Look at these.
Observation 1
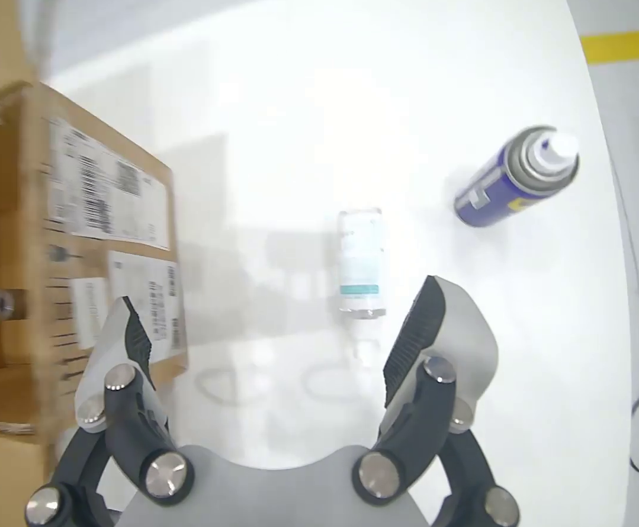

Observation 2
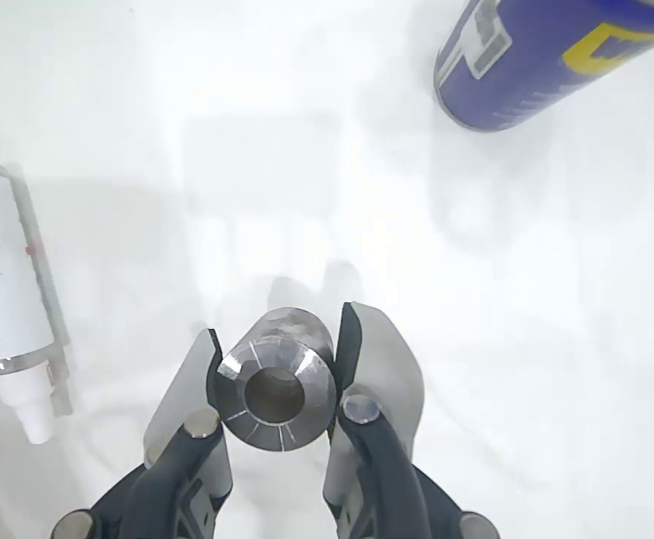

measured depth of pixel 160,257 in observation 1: 10.8 inches.
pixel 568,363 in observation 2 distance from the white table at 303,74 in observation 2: 6.8 inches.
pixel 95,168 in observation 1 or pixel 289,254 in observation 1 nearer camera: Pixel 95,168 in observation 1.
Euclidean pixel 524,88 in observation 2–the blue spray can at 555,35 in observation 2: 1.0 inches.
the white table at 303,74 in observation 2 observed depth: 6.0 inches.
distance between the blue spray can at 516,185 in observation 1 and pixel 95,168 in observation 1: 11.8 inches.
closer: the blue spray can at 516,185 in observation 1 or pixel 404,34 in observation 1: The blue spray can at 516,185 in observation 1.
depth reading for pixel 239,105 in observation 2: 6.1 inches.
